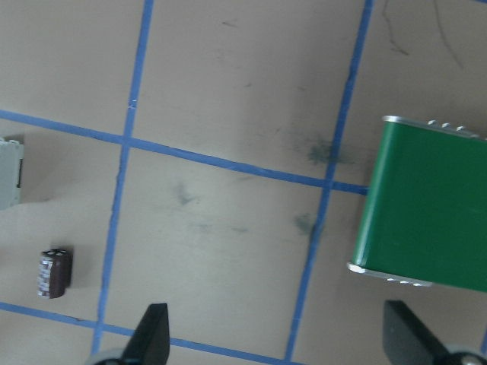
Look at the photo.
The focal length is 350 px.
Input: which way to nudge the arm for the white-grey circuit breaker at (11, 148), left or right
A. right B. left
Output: B
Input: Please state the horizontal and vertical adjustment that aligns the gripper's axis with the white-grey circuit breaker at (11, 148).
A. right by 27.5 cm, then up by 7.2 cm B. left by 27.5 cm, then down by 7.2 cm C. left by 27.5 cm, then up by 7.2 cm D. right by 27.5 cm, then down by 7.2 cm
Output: C
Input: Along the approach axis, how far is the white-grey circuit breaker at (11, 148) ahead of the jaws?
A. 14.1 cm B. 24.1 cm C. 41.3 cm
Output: B
